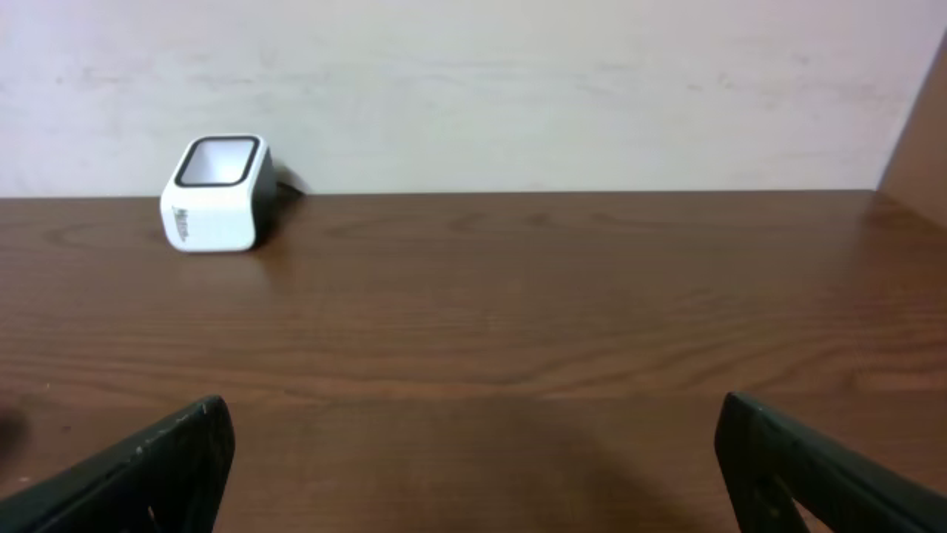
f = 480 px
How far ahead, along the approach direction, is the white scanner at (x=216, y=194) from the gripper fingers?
It's 36.4 cm.
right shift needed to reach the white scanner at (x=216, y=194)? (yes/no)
no
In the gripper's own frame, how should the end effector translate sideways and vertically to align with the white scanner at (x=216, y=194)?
It's 24.1 cm left and 5.6 cm down in the gripper's frame.
